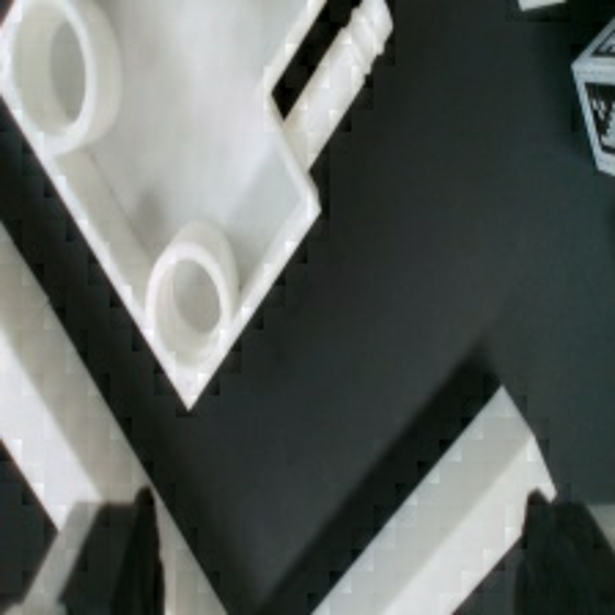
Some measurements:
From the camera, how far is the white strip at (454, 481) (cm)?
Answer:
It's 20.1 centimetres away.
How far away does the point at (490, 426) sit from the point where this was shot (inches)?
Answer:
It's roughly 7.9 inches from the lens.
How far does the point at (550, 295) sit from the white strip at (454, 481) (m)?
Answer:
approx 0.067 metres
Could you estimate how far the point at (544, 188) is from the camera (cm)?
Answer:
I'd say 19.6 centimetres.
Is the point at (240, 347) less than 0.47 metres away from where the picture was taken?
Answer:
yes
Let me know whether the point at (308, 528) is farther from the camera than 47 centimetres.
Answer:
no
